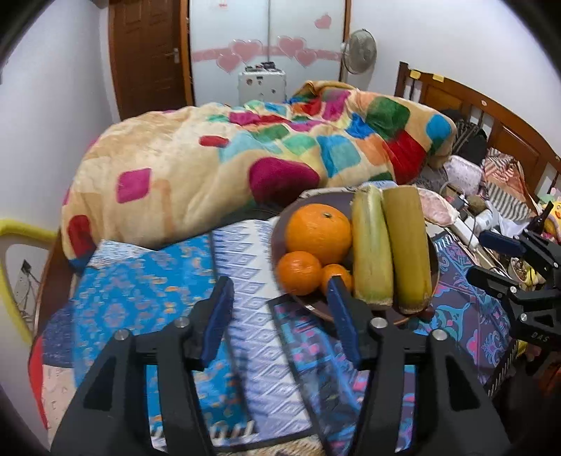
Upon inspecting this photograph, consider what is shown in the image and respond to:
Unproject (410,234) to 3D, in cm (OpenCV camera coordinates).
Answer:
(10.5, 0.7, 15.4)

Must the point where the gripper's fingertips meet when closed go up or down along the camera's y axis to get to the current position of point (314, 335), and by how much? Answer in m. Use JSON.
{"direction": "down", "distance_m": 0.059}

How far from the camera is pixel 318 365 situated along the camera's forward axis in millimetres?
149

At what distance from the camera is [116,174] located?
0.40m

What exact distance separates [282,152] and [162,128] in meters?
0.44

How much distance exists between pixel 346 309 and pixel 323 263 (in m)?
0.11

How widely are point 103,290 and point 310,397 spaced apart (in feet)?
0.82

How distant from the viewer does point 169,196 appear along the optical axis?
0.39 meters

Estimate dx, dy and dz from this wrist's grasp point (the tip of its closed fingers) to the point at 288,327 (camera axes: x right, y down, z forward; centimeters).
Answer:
(0.6, 5.4, 4.5)

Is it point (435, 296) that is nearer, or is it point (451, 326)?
point (451, 326)

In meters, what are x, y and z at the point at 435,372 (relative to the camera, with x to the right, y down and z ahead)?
(0.047, 0.044, 0.041)

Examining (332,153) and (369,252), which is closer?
(369,252)

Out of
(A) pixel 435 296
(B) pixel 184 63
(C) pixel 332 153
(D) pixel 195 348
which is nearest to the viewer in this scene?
(D) pixel 195 348

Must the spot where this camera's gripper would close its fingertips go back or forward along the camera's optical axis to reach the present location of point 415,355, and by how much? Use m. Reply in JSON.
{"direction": "back", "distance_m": 0.076}

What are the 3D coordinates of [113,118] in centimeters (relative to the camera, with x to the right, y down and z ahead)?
(-195.7, -126.5, 170.2)

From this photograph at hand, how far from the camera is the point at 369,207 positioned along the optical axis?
0.18 metres

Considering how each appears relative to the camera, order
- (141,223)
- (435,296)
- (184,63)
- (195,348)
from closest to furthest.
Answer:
(195,348) < (435,296) < (141,223) < (184,63)

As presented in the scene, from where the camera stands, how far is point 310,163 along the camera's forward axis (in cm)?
47.4

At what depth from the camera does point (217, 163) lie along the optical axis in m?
0.45

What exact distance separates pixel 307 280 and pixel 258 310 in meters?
0.06

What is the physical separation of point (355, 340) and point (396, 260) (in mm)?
122

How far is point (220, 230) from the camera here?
266mm

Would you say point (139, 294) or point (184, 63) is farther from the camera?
point (184, 63)

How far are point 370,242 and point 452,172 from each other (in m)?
0.89

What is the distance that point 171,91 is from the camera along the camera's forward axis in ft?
5.98

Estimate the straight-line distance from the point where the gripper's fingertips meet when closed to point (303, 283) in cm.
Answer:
3.9

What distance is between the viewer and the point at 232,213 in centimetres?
40.8
